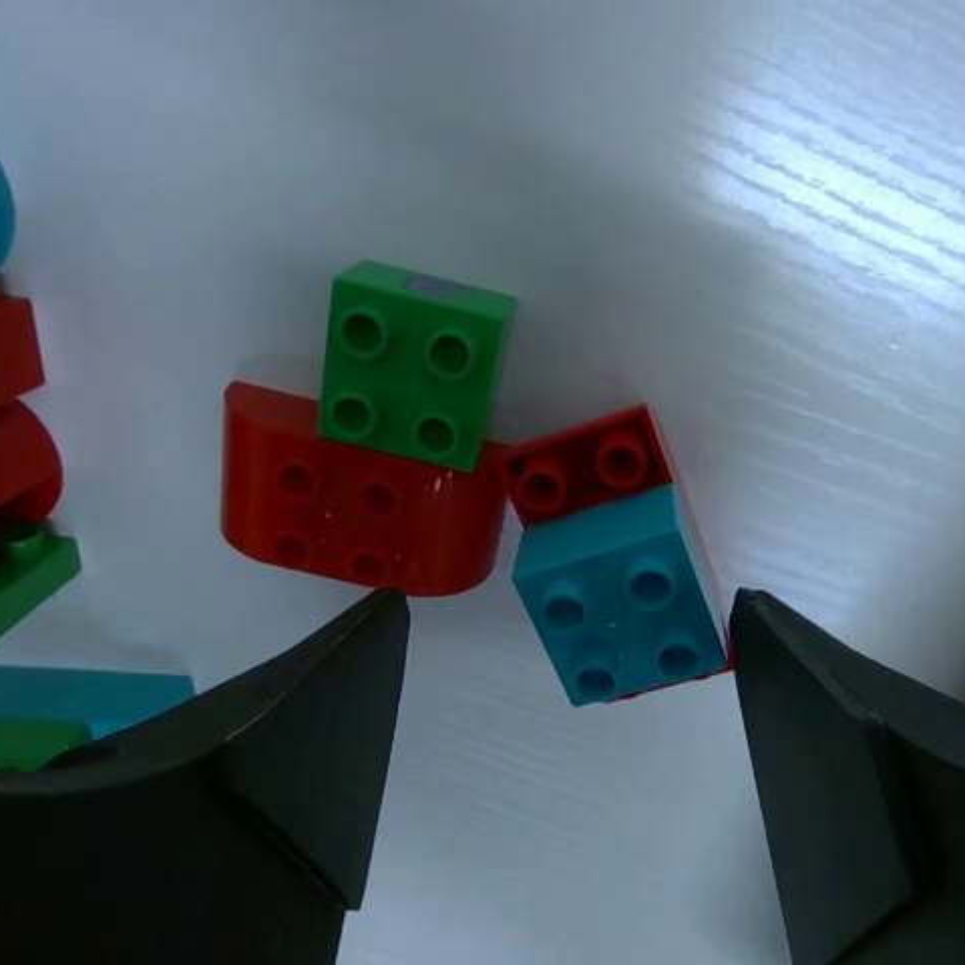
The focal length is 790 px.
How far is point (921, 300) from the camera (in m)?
0.153
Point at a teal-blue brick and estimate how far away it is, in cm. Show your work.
Location: (614, 594)
Edge pixels: (590, 509), (645, 687)
Size in the image = √((645 − 590)² + (687 − 509)²) = 186 px
True size ≈ 3.5 cm
Distance from the camera = focal length × true size / size in the image = 790 × 3.5 / 186 = 14.9 cm
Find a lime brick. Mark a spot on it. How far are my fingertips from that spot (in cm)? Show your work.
Where the fingertips would meet: pixel (566, 607), depth ≈ 14.9 cm
Lime brick: pixel (417, 342), depth ≈ 14.2 cm
Ahead = object depth − fingertip depth = 14.2 − 14.9 = -0.7 cm
Right of the fingertips ≈ -2.7 cm
Down from the fingertips ≈ -4.8 cm
Distance = √(ahead² + right² + down²) = √((-0.7)² + (-2.7)² + (-4.8)²) = 5.6 cm
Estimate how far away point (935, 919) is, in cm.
6.8
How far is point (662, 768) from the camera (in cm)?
20.7
